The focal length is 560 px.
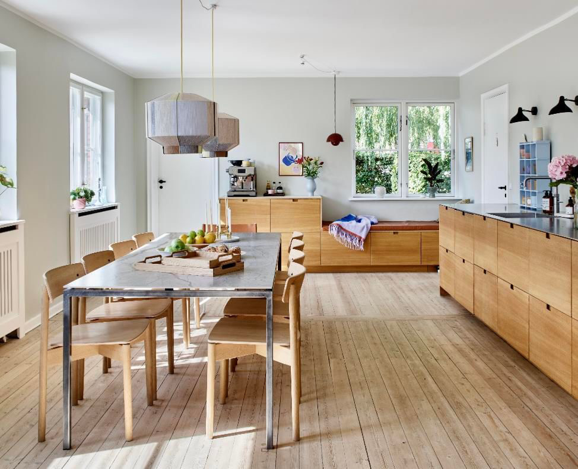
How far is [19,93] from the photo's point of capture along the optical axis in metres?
4.63

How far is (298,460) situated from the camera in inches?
99.5

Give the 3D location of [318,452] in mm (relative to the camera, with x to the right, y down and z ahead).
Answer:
(136, 1011, 2604)

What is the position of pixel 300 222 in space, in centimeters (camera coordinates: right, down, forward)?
(15, -17, 748)

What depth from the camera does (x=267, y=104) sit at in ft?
25.7

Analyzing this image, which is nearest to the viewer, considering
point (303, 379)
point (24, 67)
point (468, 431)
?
point (468, 431)

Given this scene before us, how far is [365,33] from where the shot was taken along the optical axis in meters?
5.44

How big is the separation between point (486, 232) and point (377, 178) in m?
3.78

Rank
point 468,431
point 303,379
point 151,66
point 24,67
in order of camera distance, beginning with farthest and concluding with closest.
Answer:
point 151,66 → point 24,67 → point 303,379 → point 468,431

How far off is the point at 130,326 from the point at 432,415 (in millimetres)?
1668

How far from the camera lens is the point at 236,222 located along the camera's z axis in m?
7.44

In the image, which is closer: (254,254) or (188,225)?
(254,254)

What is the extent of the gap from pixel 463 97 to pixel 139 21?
4.65m

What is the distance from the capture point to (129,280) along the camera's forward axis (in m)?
2.80

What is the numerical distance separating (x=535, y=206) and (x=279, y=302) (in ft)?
9.29

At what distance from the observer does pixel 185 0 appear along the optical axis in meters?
4.39

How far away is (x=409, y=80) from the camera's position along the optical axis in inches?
309

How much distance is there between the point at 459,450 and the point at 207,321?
2.85 metres

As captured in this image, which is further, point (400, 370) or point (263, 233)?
point (263, 233)

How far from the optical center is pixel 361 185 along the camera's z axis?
808 centimetres

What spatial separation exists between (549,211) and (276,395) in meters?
2.76

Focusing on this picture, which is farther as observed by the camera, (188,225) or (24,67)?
(188,225)

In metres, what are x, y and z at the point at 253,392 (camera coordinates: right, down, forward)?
(-0.21, 0.94, 3.34)
